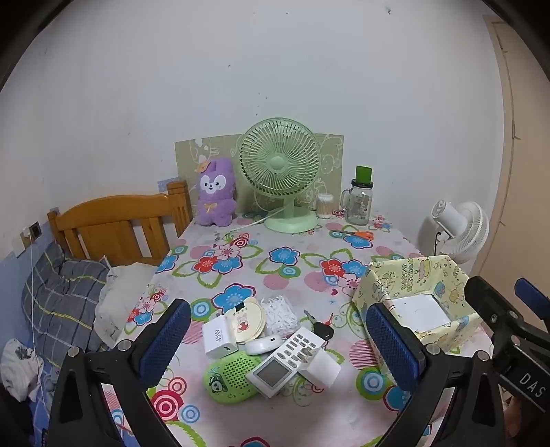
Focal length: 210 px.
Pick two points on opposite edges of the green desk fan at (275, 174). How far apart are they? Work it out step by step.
Actual size ~ 19.8 cm
Edges: (241, 172), (316, 177)
Size in pixels = sqrt((316 - 241)**2 + (177 - 172)**2) = 75 px
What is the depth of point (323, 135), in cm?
65.8
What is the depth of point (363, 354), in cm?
27.4
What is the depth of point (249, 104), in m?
0.595
